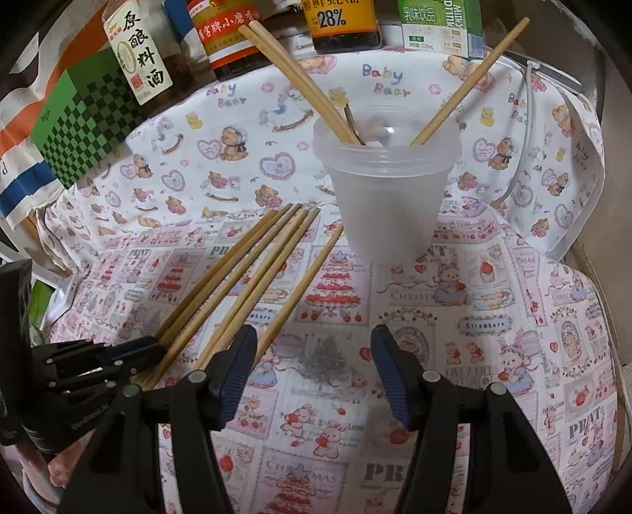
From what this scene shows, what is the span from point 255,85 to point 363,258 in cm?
16.9

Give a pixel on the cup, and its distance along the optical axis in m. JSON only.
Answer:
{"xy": [389, 197], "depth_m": 0.126}

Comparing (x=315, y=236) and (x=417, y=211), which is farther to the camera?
(x=315, y=236)

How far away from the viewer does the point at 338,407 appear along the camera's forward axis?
12.8 centimetres

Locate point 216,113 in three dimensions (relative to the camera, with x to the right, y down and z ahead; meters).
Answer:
(-0.087, -0.136, 0.170)

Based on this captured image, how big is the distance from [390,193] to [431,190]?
27 mm

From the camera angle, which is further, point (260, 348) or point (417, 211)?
point (260, 348)

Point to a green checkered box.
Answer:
(87, 118)

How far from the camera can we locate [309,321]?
169 millimetres

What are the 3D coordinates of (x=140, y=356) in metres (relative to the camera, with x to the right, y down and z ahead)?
(-0.137, 0.070, 0.143)

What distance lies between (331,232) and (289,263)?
48 millimetres

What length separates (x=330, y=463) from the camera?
10.7cm

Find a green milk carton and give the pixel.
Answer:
[439, 23]

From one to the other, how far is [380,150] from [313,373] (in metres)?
0.14

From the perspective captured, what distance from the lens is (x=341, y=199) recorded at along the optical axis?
15.8 cm

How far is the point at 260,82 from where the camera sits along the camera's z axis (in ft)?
0.48

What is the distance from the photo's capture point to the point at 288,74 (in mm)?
134

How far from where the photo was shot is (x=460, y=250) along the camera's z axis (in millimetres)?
176

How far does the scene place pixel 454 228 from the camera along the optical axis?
19.1 centimetres

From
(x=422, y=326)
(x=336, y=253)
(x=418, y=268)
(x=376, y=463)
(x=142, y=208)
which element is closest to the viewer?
(x=376, y=463)
